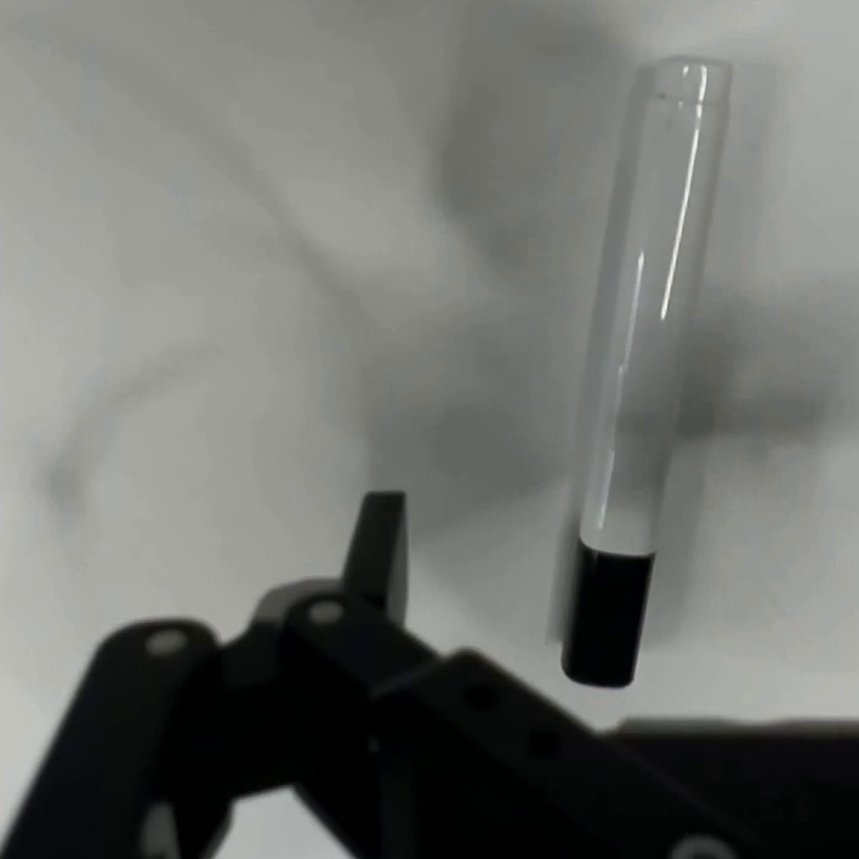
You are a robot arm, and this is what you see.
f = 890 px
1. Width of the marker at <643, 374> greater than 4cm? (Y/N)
N.
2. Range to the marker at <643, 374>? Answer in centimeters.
20.3cm.
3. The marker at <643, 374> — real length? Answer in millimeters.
147mm.
